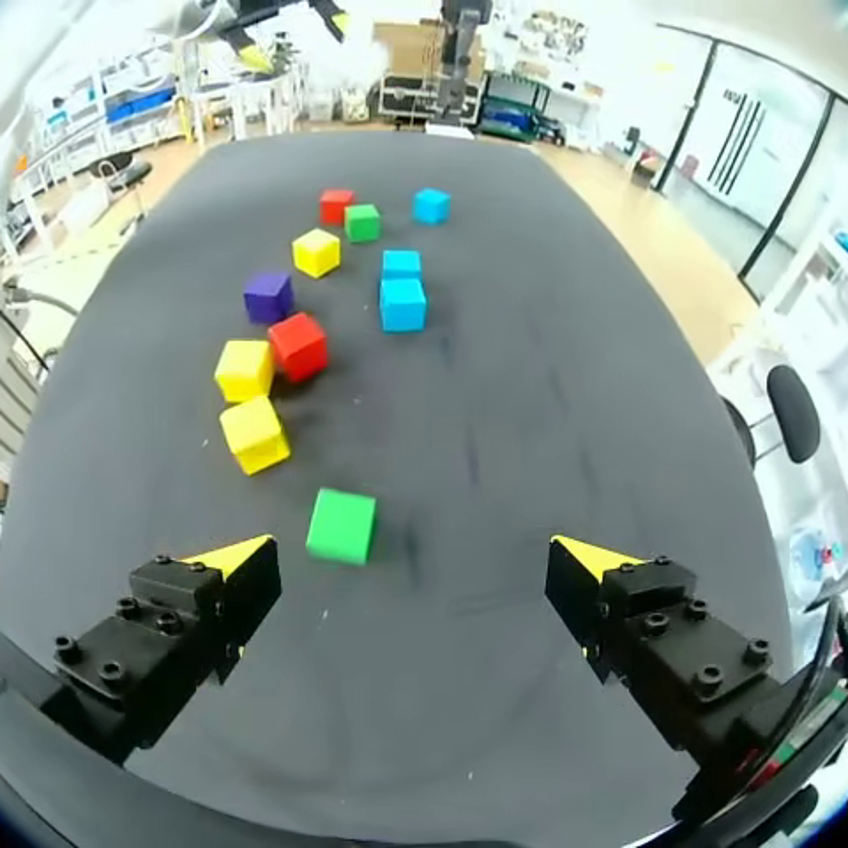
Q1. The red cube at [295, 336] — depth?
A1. Approximately 23.4 centimetres.

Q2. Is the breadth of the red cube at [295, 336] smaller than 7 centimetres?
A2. Yes.

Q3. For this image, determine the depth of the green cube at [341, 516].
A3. Approximately 17.5 centimetres.

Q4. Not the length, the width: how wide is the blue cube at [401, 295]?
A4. Approximately 3.4 centimetres.

